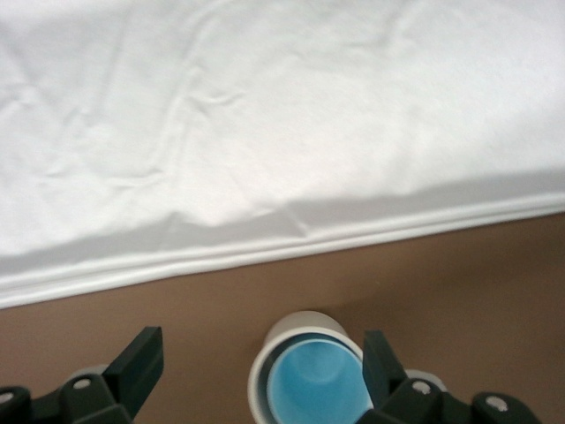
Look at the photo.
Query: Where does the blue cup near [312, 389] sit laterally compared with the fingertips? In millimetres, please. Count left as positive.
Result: -33
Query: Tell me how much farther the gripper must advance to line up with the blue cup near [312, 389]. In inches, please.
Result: 4.2
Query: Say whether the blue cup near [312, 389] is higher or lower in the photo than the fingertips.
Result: lower
